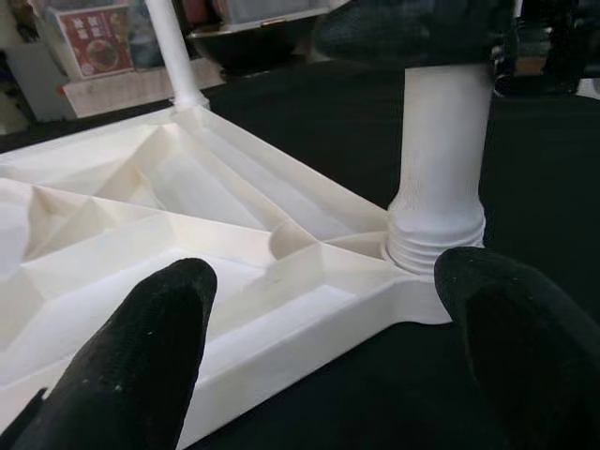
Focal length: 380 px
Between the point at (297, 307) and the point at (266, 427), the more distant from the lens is the point at (297, 307).
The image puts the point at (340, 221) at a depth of 27.8 centimetres.
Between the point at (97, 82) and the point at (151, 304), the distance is 105.9 centimetres.
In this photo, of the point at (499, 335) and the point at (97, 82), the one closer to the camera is the point at (499, 335).
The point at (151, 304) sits 7.2 centimetres from the camera.
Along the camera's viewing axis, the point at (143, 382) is 6.2 centimetres out.
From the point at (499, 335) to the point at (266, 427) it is 14.2 centimetres.
